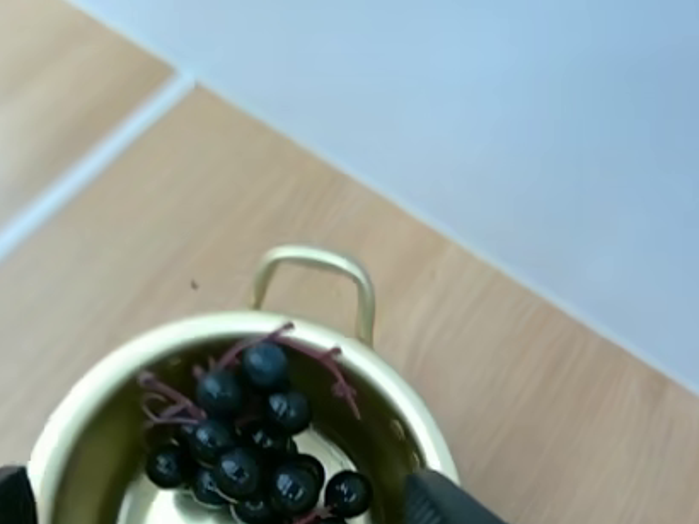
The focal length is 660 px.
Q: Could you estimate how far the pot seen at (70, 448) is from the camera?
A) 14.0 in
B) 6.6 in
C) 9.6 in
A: C
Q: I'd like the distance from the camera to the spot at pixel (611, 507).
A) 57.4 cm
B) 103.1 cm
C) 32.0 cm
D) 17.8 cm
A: C
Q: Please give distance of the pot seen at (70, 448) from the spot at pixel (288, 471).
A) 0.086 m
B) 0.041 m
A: A
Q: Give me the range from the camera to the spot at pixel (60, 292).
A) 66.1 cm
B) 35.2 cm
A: B
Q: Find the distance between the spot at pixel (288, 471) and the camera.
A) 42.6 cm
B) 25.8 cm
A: B
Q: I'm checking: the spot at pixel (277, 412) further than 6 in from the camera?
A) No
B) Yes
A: B
